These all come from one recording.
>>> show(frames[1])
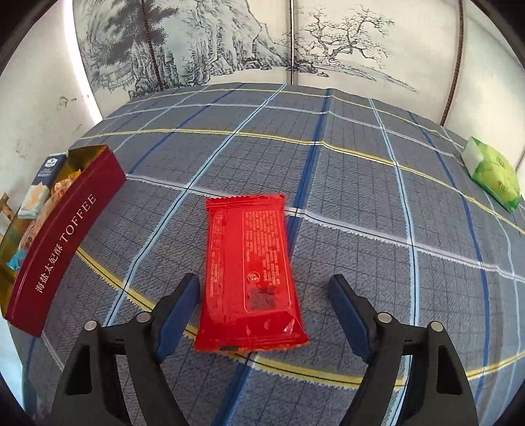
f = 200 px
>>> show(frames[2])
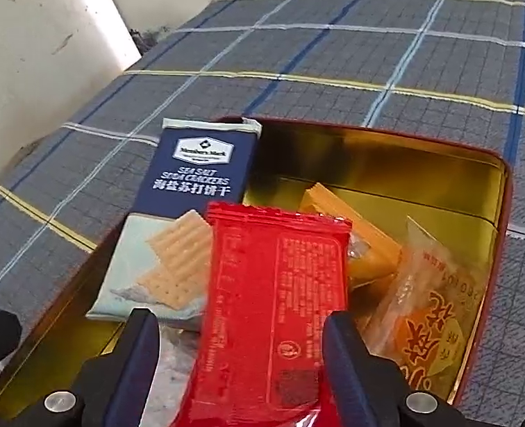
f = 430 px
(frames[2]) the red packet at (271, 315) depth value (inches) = 5.6
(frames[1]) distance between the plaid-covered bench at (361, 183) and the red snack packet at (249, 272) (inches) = 5.4
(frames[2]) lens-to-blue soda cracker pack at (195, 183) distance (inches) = 8.2
